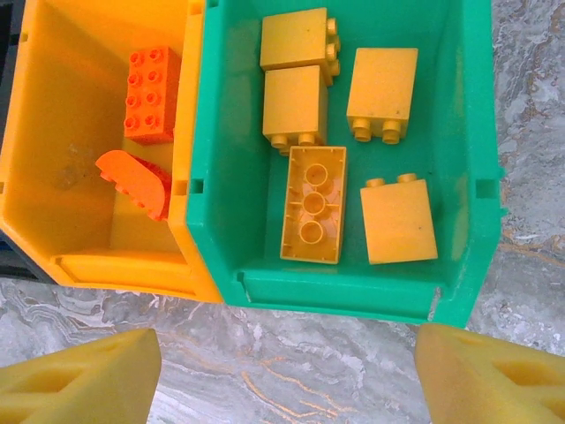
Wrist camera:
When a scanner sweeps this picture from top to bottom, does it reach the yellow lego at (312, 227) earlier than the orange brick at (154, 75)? No.
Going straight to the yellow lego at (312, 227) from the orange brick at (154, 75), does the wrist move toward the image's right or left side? Right.
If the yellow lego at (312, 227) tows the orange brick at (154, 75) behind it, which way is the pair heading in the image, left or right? Right.
